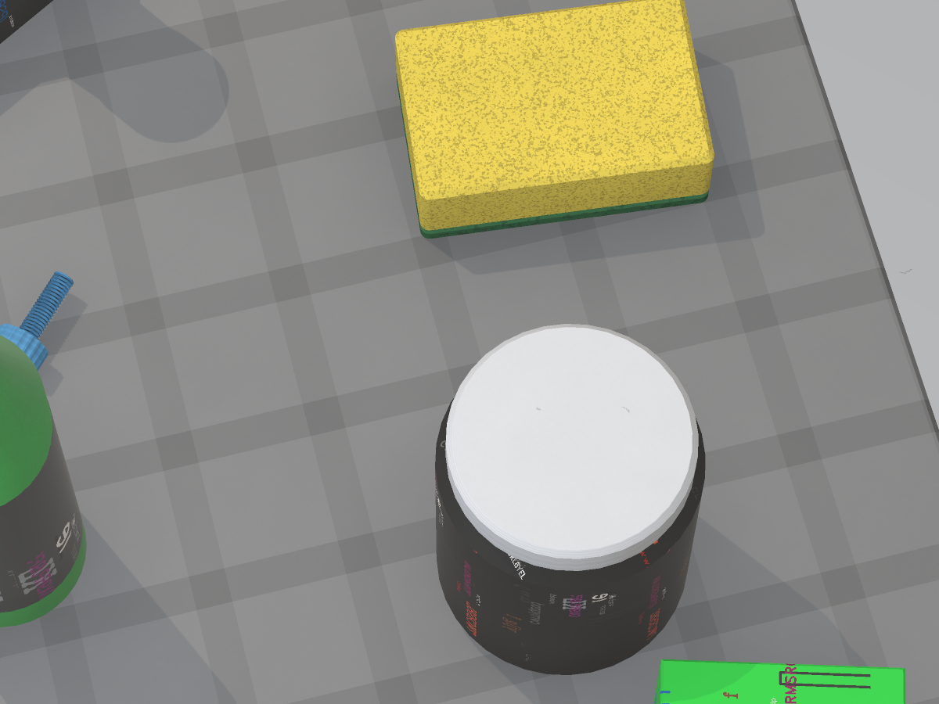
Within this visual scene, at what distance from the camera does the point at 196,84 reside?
4.058 ft

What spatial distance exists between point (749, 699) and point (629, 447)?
9.2 cm

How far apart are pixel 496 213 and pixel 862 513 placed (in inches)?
6.47

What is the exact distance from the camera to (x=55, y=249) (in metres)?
1.211

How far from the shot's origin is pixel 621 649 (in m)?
1.133

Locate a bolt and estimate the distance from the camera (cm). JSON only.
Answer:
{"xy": [38, 319], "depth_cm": 118.7}

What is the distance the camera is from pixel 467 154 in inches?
46.75

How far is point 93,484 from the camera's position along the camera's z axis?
1.177 m

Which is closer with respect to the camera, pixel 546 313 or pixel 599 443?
pixel 599 443

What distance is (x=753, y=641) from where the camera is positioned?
1.155 metres

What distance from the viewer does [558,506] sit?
41.45 inches

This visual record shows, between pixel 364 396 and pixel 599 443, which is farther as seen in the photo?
pixel 364 396

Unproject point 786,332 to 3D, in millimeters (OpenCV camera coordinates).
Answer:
(111, -7, 1200)

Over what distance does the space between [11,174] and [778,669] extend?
1.102 feet

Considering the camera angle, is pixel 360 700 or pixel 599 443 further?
pixel 360 700

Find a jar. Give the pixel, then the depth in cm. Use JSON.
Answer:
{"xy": [567, 498], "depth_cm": 105.4}

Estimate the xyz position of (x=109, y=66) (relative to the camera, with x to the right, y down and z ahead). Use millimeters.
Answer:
(-130, -103, 1240)

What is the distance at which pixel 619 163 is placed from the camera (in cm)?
118.6

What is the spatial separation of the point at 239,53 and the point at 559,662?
0.262 metres
